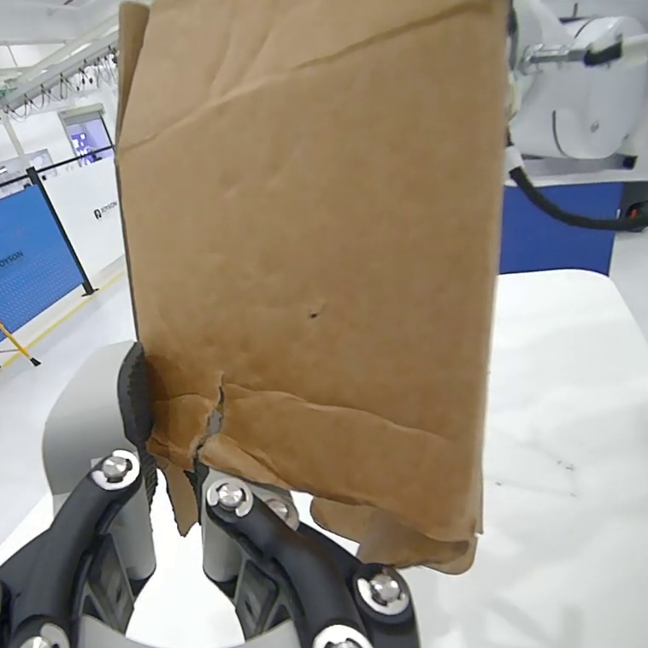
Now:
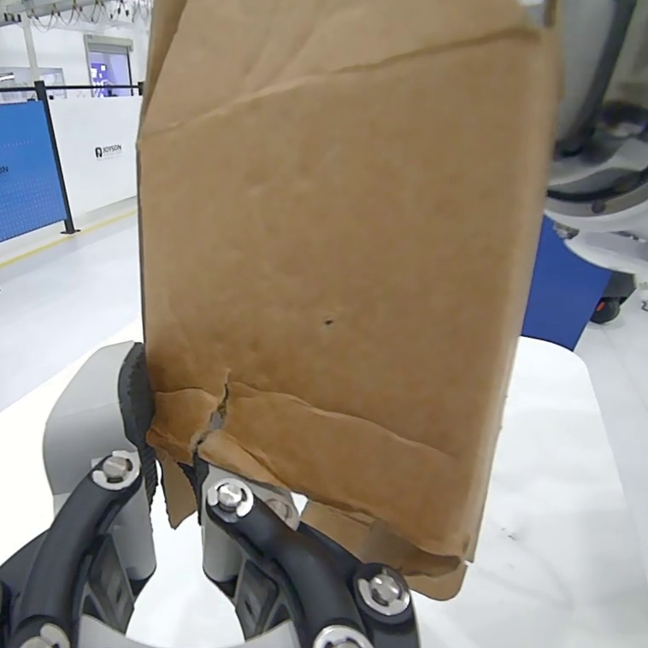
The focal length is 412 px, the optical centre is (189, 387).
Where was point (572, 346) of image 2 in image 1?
[603, 267]
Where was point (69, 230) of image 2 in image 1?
[89, 291]
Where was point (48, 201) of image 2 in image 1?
[64, 271]
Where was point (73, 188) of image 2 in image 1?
[83, 252]
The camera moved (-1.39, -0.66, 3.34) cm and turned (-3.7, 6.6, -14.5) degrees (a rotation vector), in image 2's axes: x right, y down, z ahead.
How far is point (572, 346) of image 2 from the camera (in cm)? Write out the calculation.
Same point in image 1: (603, 267)
Lens distortion: too large to triangulate
Depth ≈ 87.5 cm
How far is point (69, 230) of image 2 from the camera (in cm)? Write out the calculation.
Same point in image 1: (89, 291)
Lens distortion: small
Without the rotation = (89, 291) rotated by (3.7, -6.6, 14.5) degrees = (68, 230)
Disparity in x = 68 − 69 = -1 px, too small to triangulate
Depth ≈ 363.2 cm
